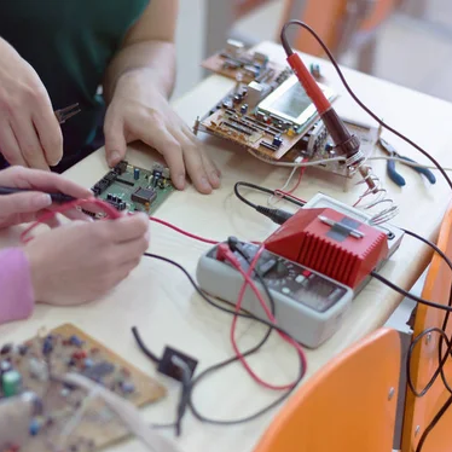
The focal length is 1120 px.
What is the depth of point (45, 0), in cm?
140.4
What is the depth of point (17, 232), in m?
1.192
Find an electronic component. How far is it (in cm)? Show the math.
Position in the image: (287, 289)
Endpoints: (198, 262), (343, 316)
Size in pixels = sqrt((343 - 198)**2 + (316 - 262)**2) = 155 px
Physical size ~ 15.2 cm
Depth = focal length * physical size / size in pixels = 1120 * 15.2 / 155 = 109.8 cm
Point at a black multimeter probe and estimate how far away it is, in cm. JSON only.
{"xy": [9, 191], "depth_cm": 115.8}
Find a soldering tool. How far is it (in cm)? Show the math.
Position in the image: (325, 106)
Endpoints: (283, 27), (371, 189)
Size in pixels = sqrt((371 - 283)**2 + (189 - 27)**2) = 184 px
Physical size ~ 20.7 cm
Depth = focal length * physical size / size in pixels = 1120 * 20.7 / 184 = 126.0 cm
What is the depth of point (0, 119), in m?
1.209
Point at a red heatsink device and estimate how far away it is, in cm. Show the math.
Position in the image: (330, 244)
Endpoints: (272, 233), (384, 256)
Size in pixels = sqrt((384 - 272)**2 + (256 - 233)**2) = 114 px
Physical size ~ 11.6 cm
Depth = focal length * physical size / size in pixels = 1120 * 11.6 / 114 = 114.0 cm
